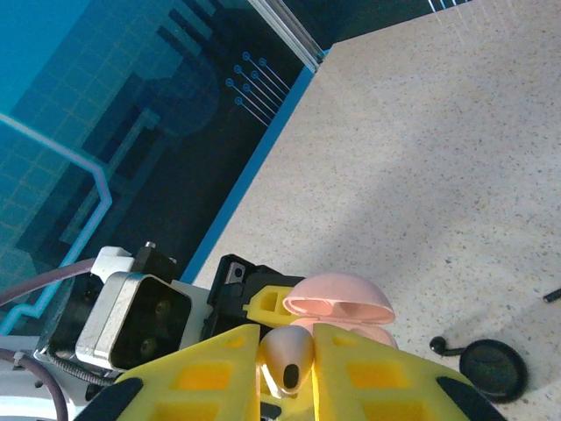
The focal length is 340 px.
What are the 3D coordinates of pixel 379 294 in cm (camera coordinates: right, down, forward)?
(4.0, 3.3, 13.9)

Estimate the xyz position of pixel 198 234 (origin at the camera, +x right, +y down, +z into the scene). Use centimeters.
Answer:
(-18.9, 4.7, 78.0)

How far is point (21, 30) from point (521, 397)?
79.6 cm

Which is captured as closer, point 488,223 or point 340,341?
point 340,341

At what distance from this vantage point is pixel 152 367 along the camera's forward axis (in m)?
0.067

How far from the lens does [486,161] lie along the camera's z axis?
386 millimetres

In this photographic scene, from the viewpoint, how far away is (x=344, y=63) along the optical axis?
0.716 m

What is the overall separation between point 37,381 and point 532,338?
394 mm

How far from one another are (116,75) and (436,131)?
56.1 cm

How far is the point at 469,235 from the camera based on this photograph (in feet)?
1.179

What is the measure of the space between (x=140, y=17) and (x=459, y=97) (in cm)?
57.5

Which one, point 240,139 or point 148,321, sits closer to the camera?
point 148,321

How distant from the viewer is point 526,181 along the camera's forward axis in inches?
13.60

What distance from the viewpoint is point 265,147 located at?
796 millimetres

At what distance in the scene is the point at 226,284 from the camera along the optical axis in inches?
8.13

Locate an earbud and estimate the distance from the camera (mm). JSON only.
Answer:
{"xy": [287, 353], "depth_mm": 80}

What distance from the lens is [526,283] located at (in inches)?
11.92

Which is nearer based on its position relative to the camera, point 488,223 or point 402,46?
point 488,223
